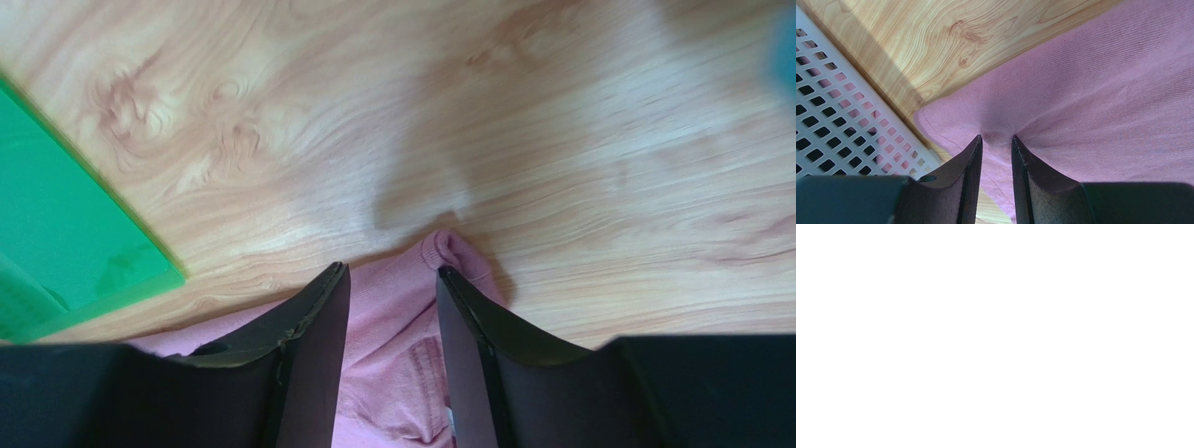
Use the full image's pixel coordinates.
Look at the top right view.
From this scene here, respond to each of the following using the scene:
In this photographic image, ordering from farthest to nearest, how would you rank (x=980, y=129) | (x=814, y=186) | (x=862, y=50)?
(x=862, y=50) > (x=980, y=129) > (x=814, y=186)

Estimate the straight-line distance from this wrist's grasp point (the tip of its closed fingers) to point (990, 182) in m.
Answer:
0.069

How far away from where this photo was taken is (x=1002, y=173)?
0.599ft

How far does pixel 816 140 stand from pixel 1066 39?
0.573 ft

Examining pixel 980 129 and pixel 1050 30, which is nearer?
pixel 1050 30

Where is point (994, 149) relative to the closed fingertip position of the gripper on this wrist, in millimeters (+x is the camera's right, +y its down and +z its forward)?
(-2, 9, 10)

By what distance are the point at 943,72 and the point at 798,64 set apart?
4.40 inches

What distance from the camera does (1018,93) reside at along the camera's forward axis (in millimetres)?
116

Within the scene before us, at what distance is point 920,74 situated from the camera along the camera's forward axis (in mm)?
157

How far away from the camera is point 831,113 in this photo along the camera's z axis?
0.506 feet

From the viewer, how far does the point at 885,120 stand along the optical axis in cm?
18.7

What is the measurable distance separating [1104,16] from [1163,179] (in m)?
0.095

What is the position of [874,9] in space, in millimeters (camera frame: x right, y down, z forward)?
(-85, -72, 138)

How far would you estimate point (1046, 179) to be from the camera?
0.073m

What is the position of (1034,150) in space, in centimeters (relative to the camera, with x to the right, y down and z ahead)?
(2.6, 2.5, 14.0)

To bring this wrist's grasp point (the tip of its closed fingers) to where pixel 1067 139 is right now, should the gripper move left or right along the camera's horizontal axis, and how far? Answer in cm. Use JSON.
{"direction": "right", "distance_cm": 4.3}

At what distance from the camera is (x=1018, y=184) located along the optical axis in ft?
0.307

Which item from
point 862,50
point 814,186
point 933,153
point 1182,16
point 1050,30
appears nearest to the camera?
point 814,186

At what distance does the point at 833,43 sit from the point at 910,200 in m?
0.222

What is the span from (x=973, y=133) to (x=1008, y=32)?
8.2cm

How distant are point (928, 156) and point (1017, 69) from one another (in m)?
0.148

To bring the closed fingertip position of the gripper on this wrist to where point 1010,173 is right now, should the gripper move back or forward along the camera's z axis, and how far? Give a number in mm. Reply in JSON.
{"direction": "forward", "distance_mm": 28}

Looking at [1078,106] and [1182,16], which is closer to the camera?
[1182,16]

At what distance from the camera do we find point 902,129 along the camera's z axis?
199 mm

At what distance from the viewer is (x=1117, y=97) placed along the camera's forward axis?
9.5cm

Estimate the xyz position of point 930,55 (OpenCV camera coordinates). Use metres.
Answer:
(-0.046, -0.041, 0.139)

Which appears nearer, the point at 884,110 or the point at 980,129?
the point at 980,129
